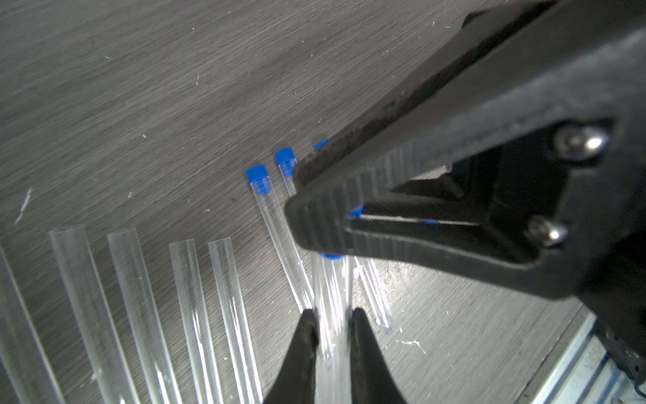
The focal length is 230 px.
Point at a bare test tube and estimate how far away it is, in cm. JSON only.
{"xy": [122, 240], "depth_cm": 16.0}
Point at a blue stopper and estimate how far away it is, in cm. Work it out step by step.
Position in the image: (256, 173)
Edges: (253, 166), (265, 193)
Apparent span = sqrt((265 - 253)**2 + (193 - 166)**2) = 30 px
Actual span ~ 2.3 cm
Depth = focal length * actual span / apparent span = 230 * 2.3 / 30 = 17.6 cm
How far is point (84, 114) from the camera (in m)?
0.165
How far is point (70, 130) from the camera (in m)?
0.161
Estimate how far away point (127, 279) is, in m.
0.158
